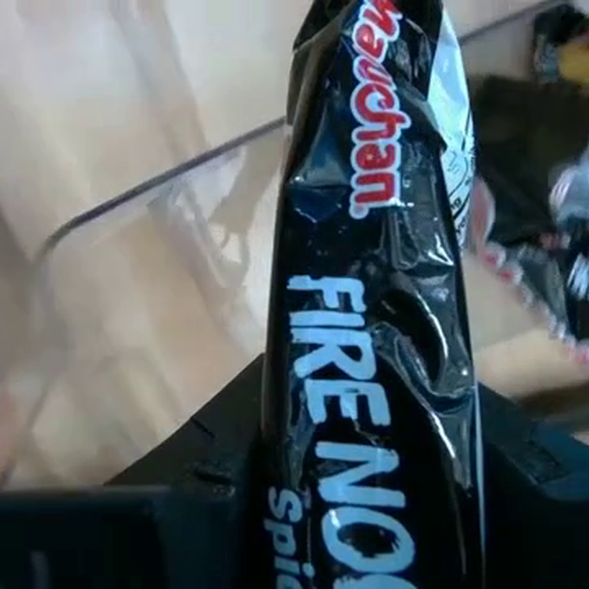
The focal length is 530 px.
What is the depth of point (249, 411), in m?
0.078
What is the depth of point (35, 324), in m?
0.264
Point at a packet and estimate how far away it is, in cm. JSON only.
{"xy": [372, 499], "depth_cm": 5.6}
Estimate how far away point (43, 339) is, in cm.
26.8
